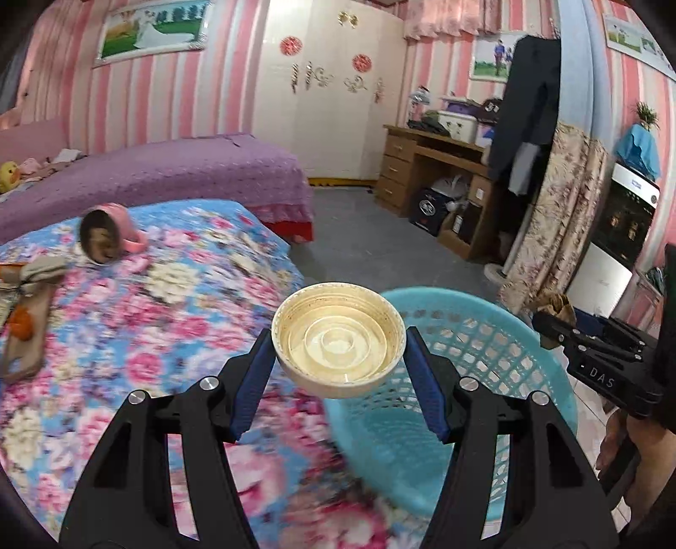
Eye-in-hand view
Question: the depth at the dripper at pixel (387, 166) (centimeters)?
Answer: Dripper not visible.

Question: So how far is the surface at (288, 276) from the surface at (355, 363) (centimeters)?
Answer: About 32.9 centimeters.

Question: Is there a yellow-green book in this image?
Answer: No.

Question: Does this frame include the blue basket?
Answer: Yes.

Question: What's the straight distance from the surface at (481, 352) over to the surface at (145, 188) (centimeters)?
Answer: About 107.2 centimeters.

